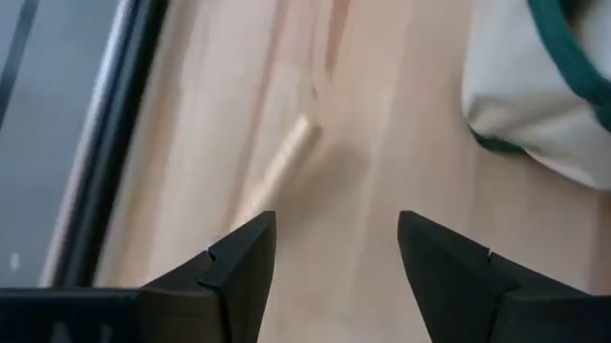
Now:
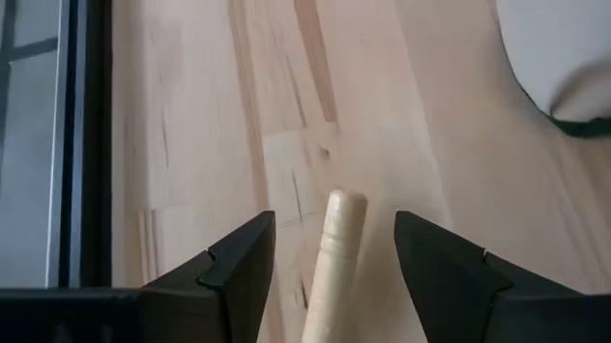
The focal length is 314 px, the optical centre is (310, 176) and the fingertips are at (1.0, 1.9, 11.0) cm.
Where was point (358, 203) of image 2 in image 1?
[315, 131]
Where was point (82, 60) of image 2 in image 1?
out of view
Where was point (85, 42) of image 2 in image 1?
out of view
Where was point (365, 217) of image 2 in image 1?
[316, 142]
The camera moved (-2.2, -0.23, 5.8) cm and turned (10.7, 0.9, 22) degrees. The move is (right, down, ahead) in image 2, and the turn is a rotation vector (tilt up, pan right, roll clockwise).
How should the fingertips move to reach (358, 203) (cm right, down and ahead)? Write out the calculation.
Match in image 1: (315, 131)
Lens distortion: small
With the camera's turn undone = (315, 131) rotated by (-10.7, -0.9, -22) degrees = (304, 191)
Shift in x = 304 − 358 = -54 px
Pixels from centre = 304 − 310 = -6 px
Depth = (focal length × move right − pixels from centre × move ahead) ÷ shift = (314 × (-2.2) − (-6) × 5.8) ÷ (-54) = (-690.8 − (-34.8)) ÷ (-54) = -656 ÷ (-54) = 12.1 cm
Right of the camera = (x − centre x) × depth ÷ focal length = (358 − 310) × 12.1 ÷ 314 = 1.8 cm
Down from the camera = (y − centre y) × depth ÷ focal length = (203 − 176) × 12.1 ÷ 314 = 1.0 cm
From the fingertips = (right, down, depth) − fingertips = (1.8, 1.0, 12.1) − (1.0, 1.9, 11.0) = (0.8, -0.9, 1.1) cm
Would closing now pinch that exact spot? maybe
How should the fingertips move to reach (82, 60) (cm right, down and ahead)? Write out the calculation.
Match in image 1: out of view, so can't triangulate
Estimated depth ≈ 18.7 cm
Right of the camera ≈ -13.8 cm
Down from the camera ≈ -7.0 cm
From the fingertips = (right, down, depth) − fingertips = (-13.8, -7.0, 18.7) − (1.0, 1.9, 11.0) = (-14.8, -8.9, 7.7) cm
Would closing now pinch that exact spot? no
